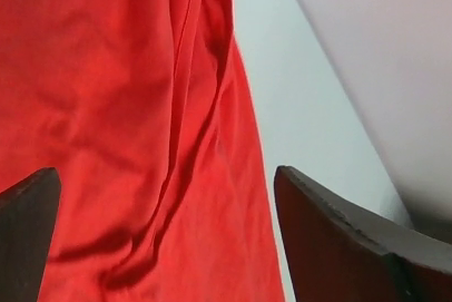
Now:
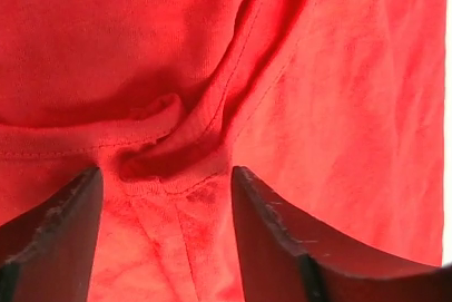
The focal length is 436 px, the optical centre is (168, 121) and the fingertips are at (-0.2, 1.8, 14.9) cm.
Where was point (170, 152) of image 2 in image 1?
[129, 268]
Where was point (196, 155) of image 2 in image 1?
[142, 268]
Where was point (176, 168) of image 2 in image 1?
[134, 278]
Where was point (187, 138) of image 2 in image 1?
[136, 259]
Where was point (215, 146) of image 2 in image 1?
[152, 262]
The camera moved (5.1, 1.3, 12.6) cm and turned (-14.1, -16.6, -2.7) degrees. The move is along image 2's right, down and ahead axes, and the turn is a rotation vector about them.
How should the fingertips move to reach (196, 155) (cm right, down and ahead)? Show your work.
In image 1: (142, 268)
Lens distortion: small
Corrected for the turn = (142, 268) rotated by (14.1, 16.6, 2.7) degrees = (265, 159)
Disparity in x = 265 - 196 = 69 px
Pixels from centre = 265 - 168 = 97 px
Depth = (focal length * move right - pixels from centre * move ahead) / disparity = (436 * 5.1 - 97 * 12.6) / 69 = (2223.6 - 1222.2) / 69 = 1001.4 / 69 = 14.5 cm
Right of the camera = (x - centre x) * depth / focal length = (196 - 168) * 14.5 / 436 = 0.9 cm
Down from the camera = (y - centre y) * depth / focal length = (155 - 121) * 14.5 / 436 = 1.1 cm
From the fingertips = (right, down, depth) - fingertips = (0.9, 1.1, 14.5) - (-0.2, 1.8, 14.9) = (1.1, -0.7, -0.4) cm
Between the fingers? yes
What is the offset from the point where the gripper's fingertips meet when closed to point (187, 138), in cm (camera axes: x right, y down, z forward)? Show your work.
In image 1: (136, 259)
Lens distortion: small
Corrected for the turn = (136, 259) rotated by (14.1, 16.6, 2.7) degrees = (259, 150)
Disparity in x = 259 - 187 = 72 px
Pixels from centre = 259 - 168 = 91 px
Depth = (focal length * move right - pixels from centre * move ahead) / disparity = (436 * 5.1 - 91 * 12.6) / 72 = (2223.6 - 1146.6) / 72 = 1077 / 72 = 15.0 cm
Right of the camera = (x - centre x) * depth / focal length = (187 - 168) * 15.0 / 436 = 0.7 cm
Down from the camera = (y - centre y) * depth / focal length = (138 - 121) * 15.0 / 436 = 0.6 cm
From the fingertips = (right, down, depth) - fingertips = (0.7, 0.6, 15.0) - (-0.2, 1.8, 14.9) = (0.9, -1.2, 0.1) cm
Between the fingers? maybe
